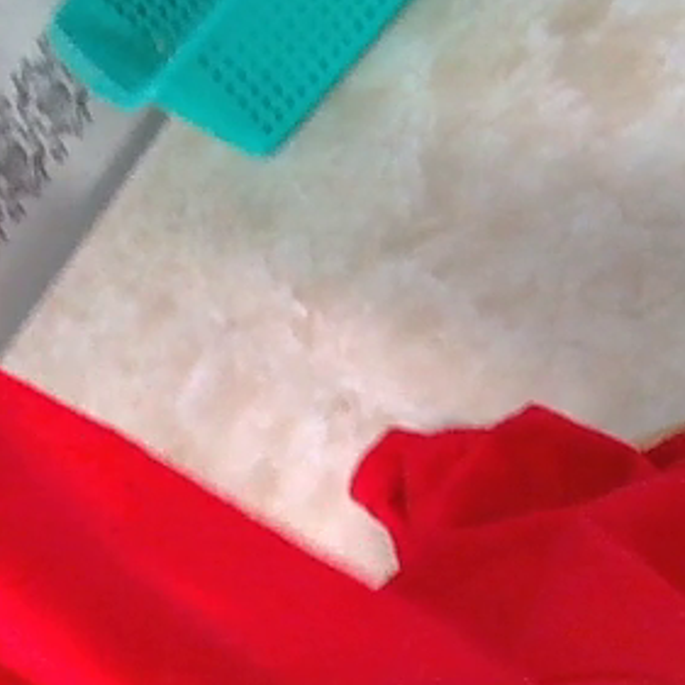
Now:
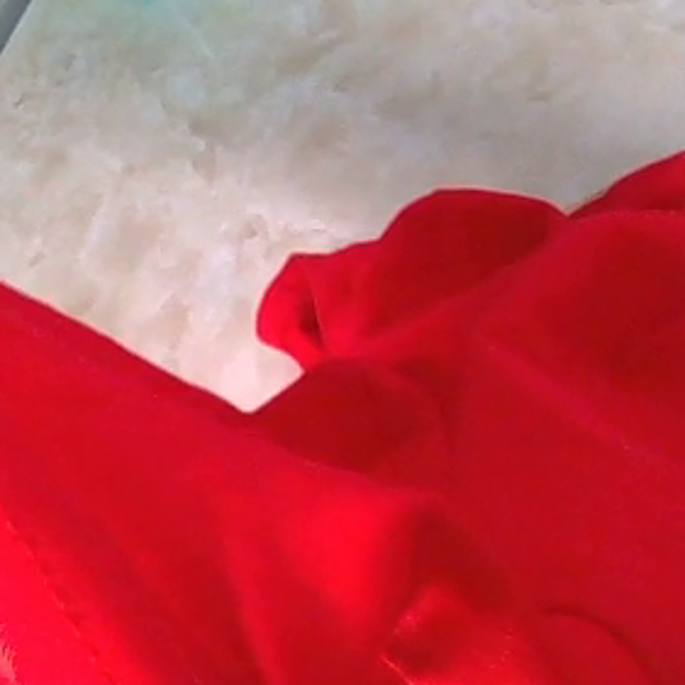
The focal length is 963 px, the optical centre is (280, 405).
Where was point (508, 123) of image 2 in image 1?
[600, 334]
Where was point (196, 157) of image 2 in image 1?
[296, 322]
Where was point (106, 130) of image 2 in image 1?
[212, 282]
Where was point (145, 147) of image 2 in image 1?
[248, 305]
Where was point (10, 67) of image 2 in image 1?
[127, 206]
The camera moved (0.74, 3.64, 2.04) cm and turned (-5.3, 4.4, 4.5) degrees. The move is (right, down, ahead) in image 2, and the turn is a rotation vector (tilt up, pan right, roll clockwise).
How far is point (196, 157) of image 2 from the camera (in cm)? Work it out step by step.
Same point in image 1: (296, 322)
Lens distortion: small
With the camera's turn undone = (296, 322) rotated by (5.3, -4.4, -4.5) degrees = (212, 233)
Shift in y = 233 - 157 = 76 px
Pixels from centre = 233 - 405 = -172 px
Depth = (focal length * move down - pixels from centre * move ahead) / shift = (963 * 3.64 - (-172) * 2.04) / 76 = (3505.32 - (-350.88)) / 76 = 3856.2 / 76 = 50.7 cm
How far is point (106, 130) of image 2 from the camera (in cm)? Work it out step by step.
Same point in image 1: (212, 282)
Lens distortion: small
With the camera's turn undone = (212, 282) rotated by (5.3, -4.4, -4.5) degrees = (122, 198)
Shift in y = 198 - 130 = 68 px
Pixels from centre = 198 - 405 = -207 px
Depth = (focal length * move down - pixels from centre * move ahead) / shift = (963 * 3.64 - (-207) * 2.04) / 68 = (3505.32 - (-422.28)) / 68 = 3927.6 / 68 = 57.8 cm
